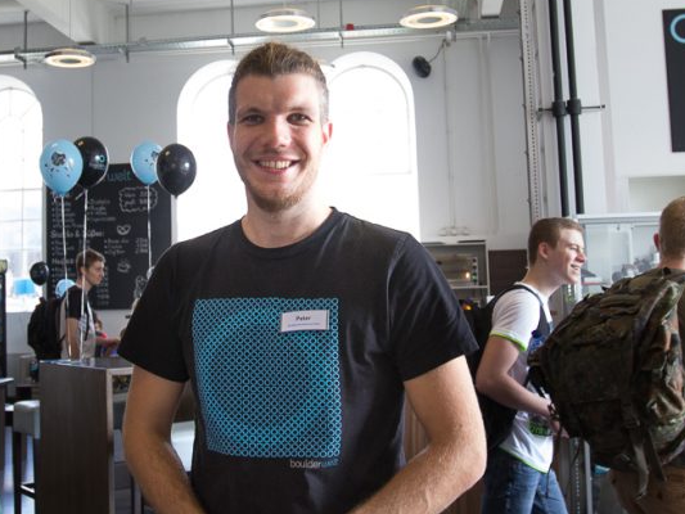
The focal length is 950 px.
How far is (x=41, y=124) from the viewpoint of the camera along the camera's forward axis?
40.0 feet

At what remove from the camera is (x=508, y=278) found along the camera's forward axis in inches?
424

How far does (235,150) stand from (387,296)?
36cm

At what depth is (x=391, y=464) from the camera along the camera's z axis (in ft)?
5.16

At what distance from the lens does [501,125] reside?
11306mm

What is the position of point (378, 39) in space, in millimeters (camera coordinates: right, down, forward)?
(421, -2560, 11018)

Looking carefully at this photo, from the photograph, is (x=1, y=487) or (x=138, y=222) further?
(x=138, y=222)

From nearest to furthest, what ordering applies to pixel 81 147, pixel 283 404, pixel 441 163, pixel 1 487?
pixel 283 404 < pixel 1 487 < pixel 81 147 < pixel 441 163

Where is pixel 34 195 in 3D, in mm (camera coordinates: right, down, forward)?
(-4145, -816, 12414)

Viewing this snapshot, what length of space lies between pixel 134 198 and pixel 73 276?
1.25 m

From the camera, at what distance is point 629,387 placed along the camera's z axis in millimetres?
2433

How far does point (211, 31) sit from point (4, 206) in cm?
369

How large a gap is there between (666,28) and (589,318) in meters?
3.80

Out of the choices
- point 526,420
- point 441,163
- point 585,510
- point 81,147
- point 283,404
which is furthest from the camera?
point 441,163

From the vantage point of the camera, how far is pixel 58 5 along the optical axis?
10.4 meters

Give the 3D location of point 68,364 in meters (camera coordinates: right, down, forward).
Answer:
(-1.30, 0.51, 4.46)

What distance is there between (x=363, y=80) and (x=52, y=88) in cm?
406

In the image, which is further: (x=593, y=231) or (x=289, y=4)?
(x=289, y=4)

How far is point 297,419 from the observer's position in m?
1.52

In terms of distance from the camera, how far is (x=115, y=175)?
1195cm

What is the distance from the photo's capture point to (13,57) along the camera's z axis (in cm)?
1114

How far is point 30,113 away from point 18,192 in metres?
1.09

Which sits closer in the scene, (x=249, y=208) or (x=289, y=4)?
(x=249, y=208)
